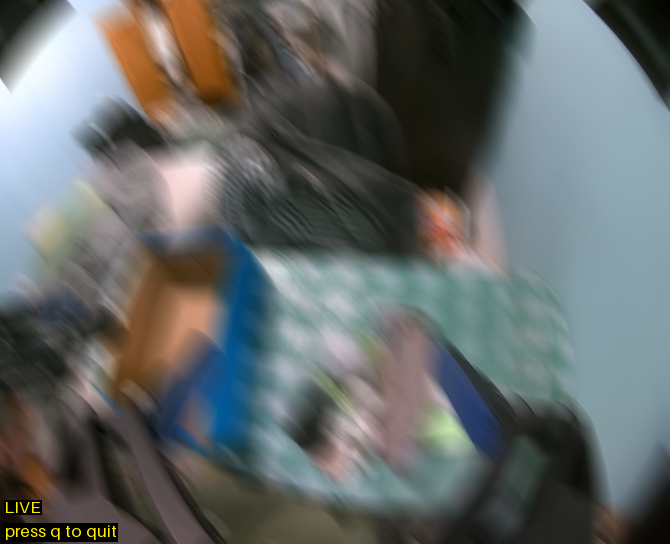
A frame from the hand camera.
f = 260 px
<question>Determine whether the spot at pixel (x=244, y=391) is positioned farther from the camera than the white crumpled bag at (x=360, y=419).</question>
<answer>yes</answer>
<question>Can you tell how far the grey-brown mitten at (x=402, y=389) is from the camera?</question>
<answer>about 10.6 inches</answer>
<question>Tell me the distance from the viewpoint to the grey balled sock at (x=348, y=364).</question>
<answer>about 12.4 inches</answer>
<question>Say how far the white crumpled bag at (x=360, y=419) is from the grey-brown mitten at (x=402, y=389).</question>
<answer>about 2.8 inches</answer>
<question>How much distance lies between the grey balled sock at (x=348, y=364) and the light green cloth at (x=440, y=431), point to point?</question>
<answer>about 6.5 inches</answer>
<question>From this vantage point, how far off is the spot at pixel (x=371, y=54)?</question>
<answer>about 25.5 inches</answer>
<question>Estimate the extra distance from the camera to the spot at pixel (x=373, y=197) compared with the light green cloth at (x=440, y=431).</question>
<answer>about 9.4 inches</answer>
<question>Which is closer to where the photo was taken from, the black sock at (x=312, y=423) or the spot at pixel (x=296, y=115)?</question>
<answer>the black sock at (x=312, y=423)</answer>
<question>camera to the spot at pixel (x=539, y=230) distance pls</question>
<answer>about 18.2 inches</answer>
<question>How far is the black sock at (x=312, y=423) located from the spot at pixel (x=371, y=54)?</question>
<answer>about 40.5 inches</answer>
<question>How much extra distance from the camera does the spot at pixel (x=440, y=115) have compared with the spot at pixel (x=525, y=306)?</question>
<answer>about 16.6 inches</answer>
